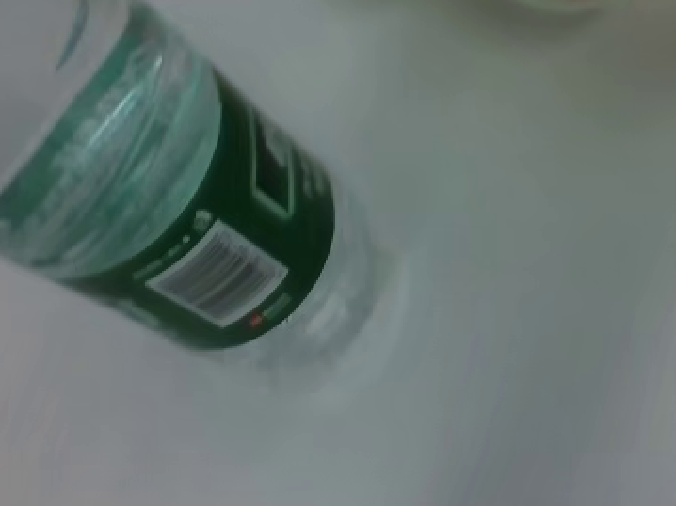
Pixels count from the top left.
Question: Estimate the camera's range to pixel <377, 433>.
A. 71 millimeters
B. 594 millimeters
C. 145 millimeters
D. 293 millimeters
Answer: D

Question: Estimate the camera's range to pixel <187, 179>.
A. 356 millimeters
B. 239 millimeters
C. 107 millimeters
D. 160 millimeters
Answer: B

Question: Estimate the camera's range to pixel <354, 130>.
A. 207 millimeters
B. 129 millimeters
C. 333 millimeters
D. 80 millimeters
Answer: C

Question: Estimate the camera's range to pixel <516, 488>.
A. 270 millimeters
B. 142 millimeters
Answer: A

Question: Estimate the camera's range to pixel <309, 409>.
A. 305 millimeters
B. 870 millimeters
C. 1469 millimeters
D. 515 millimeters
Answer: A

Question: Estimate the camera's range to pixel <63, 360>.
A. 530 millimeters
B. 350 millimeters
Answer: B

